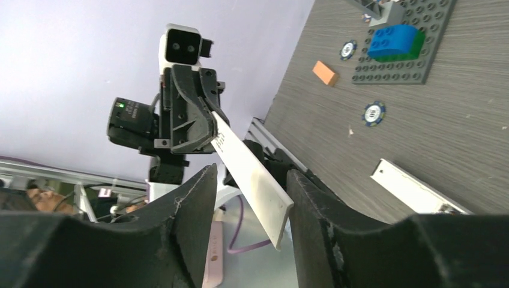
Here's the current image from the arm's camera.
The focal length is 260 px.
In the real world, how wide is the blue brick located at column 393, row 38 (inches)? 1.5 in
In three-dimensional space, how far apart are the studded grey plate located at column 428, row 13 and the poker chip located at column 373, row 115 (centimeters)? 14.9 cm
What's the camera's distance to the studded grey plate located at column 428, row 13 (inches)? 13.4 in
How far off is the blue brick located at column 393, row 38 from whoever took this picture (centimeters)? 33.6 cm
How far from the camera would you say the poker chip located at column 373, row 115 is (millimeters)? 391 mm
